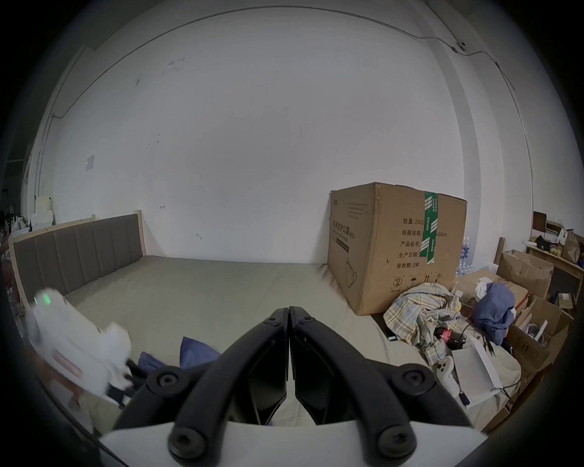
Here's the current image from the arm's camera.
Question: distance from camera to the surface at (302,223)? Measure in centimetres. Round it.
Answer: Approximately 113 centimetres.

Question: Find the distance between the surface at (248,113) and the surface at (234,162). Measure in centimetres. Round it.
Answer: Straight line: 37 centimetres.

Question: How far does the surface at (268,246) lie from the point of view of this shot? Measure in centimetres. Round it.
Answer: I'd estimate 116 centimetres.

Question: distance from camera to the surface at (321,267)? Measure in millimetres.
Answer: The surface at (321,267) sits about 1104 millimetres away.

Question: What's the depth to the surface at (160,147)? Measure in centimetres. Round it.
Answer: The surface at (160,147) sits about 99 centimetres away.

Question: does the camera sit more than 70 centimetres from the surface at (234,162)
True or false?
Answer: True.

